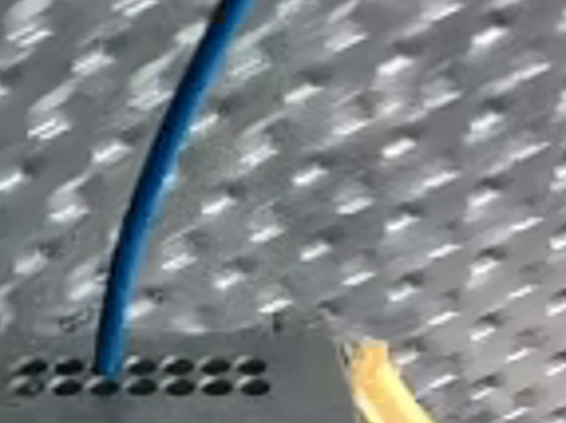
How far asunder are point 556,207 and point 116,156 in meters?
0.108

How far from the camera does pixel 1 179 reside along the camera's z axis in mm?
224

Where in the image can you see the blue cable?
(199,84)

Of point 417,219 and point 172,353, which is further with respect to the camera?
point 417,219

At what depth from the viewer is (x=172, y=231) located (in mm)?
246

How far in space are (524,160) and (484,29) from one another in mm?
36

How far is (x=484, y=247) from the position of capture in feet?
0.923

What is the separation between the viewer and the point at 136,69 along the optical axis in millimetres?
223

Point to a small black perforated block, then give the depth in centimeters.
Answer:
(148,409), 11.1 centimeters

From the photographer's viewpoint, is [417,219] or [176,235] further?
[417,219]

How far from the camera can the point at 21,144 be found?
0.222 metres

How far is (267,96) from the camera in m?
0.238

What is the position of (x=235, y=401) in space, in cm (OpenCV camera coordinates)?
(-0.4, 1.8, 11.3)

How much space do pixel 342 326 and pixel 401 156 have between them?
0.045m

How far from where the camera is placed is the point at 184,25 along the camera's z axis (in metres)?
0.222

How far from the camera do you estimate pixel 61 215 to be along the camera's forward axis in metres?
0.233

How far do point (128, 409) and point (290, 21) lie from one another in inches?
5.21

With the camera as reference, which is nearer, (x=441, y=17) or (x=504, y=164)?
(x=441, y=17)

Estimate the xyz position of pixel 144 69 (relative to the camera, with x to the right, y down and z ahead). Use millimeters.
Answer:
(-26, -27, 224)
